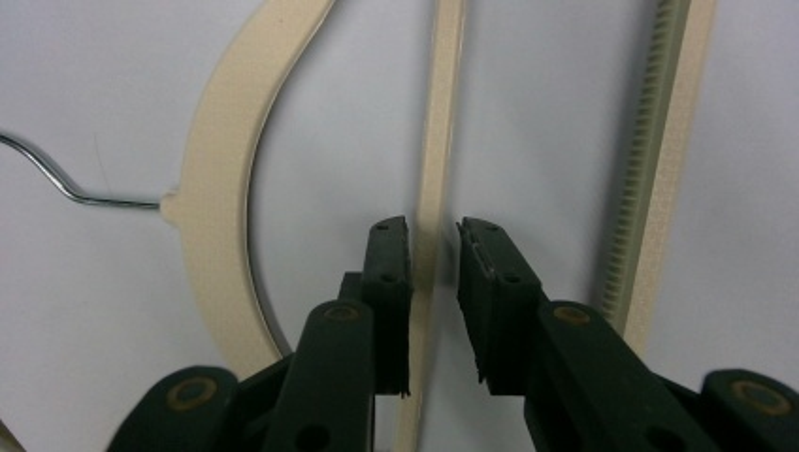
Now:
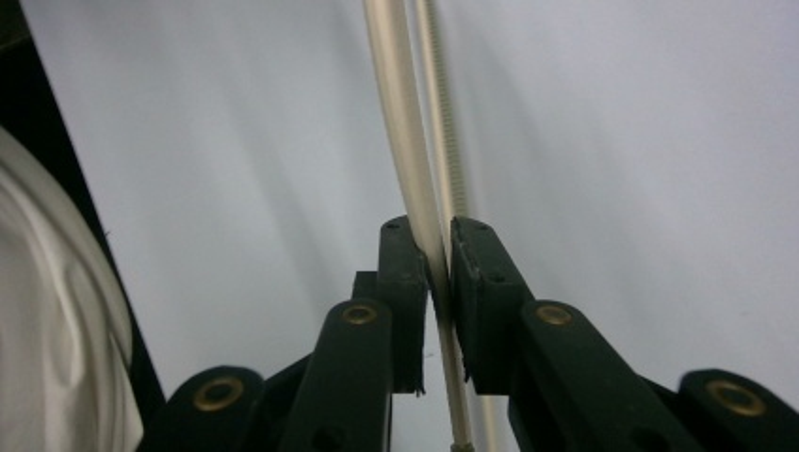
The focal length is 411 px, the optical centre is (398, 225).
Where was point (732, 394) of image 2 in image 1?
on the gripper
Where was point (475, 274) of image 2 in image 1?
on the gripper
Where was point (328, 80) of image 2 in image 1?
hidden
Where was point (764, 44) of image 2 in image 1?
out of view
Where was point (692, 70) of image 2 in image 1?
out of view
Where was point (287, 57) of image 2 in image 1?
[296, 231]
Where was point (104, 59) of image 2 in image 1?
out of view
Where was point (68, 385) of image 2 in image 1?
out of view
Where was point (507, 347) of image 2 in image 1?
on the gripper
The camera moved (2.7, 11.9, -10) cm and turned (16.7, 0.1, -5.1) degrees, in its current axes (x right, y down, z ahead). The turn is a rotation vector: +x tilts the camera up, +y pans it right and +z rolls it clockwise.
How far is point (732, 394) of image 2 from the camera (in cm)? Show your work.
Same point in image 1: it moves with the camera, so can't triangulate
Estimated depth ≈ 5.7 cm
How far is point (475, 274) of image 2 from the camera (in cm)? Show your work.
Same point in image 1: it moves with the camera, so can't triangulate
Estimated depth ≈ 8.1 cm
